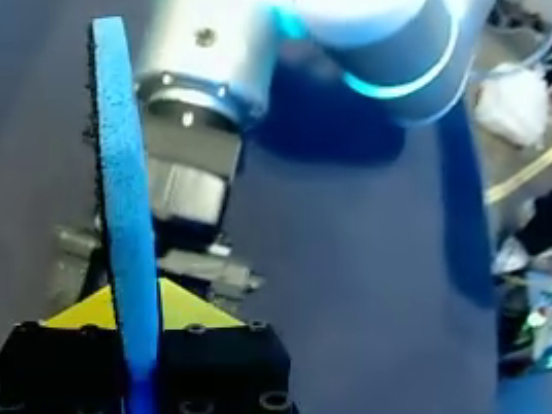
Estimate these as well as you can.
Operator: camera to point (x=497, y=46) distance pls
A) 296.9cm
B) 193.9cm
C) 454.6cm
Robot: B
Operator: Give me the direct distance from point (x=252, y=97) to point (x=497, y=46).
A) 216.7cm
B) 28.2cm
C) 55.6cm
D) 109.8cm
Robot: A
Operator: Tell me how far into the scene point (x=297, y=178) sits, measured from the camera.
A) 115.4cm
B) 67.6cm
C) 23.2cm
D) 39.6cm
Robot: D
